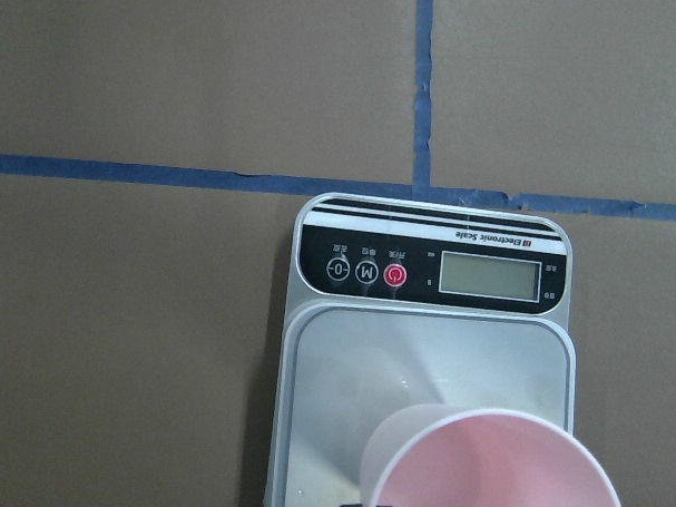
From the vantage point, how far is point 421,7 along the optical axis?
298 millimetres

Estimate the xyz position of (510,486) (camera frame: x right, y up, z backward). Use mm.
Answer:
(77, -103, -229)

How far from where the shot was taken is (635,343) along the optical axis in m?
0.30

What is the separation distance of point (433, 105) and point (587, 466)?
0.642 ft

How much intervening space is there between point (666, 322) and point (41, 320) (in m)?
0.34

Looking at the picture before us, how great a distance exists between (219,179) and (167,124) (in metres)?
0.04

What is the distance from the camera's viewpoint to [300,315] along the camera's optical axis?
0.797ft

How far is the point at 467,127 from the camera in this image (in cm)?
29.6

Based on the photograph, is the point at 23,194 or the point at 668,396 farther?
the point at 668,396

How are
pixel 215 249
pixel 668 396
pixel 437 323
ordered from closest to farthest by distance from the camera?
pixel 437 323
pixel 215 249
pixel 668 396

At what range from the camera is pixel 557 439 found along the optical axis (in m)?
0.21

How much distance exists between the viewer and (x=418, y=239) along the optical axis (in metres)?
0.27

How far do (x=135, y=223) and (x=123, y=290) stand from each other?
1.38 inches

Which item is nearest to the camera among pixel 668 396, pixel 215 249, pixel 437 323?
pixel 437 323

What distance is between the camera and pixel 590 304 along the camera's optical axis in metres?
0.30

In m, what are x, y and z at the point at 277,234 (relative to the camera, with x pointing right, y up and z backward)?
(-0.032, 0.010, -0.278)

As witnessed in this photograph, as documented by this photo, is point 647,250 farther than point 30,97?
Yes

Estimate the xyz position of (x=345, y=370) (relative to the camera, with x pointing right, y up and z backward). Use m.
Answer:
(0.004, -0.055, -0.243)

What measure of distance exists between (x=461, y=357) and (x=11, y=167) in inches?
9.68

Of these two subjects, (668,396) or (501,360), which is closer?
(501,360)

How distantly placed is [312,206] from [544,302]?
0.431 ft

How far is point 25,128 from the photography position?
0.871ft

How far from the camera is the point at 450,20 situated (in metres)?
0.30
